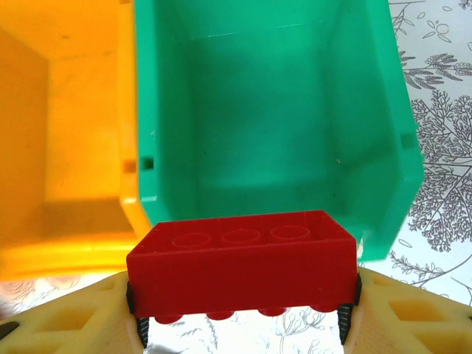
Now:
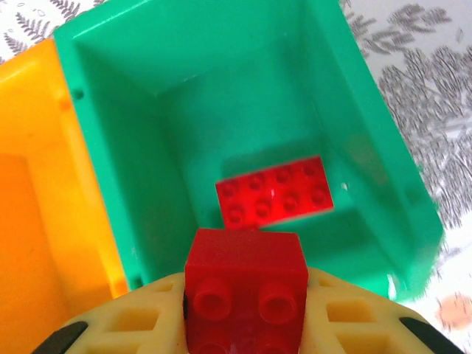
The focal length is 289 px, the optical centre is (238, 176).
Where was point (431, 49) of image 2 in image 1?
[455, 94]
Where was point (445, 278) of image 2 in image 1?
hidden
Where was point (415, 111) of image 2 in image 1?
[431, 142]
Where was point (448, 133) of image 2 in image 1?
[454, 168]
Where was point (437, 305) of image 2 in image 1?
hidden
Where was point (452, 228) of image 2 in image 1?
[441, 251]
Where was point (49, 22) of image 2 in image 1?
out of view
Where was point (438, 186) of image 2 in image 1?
[437, 212]
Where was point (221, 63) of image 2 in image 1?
[272, 54]
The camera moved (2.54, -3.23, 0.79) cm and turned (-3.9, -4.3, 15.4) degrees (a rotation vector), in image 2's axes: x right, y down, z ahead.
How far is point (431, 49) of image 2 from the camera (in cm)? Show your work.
Match in image 1: (455, 94)
Lens distortion: small
With the camera's turn undone = (455, 94) rotated by (3.9, 4.3, -15.4) degrees = (462, 3)
Disparity in y = 3 - 49 = -46 px
Pixels from centre = 3 - 176 = -173 px
Depth = (focal length · move down - pixels from centre · move ahead) / disparity = (289 · (-3.23) - (-173) · 0.79) / (-46) = (-933.47 - (-136.67)) / (-46) = -796.8 / (-46) = 17.3 cm
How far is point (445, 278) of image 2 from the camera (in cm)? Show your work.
Match in image 1: hidden, so can't triangulate
Depth ≈ 16.6 cm
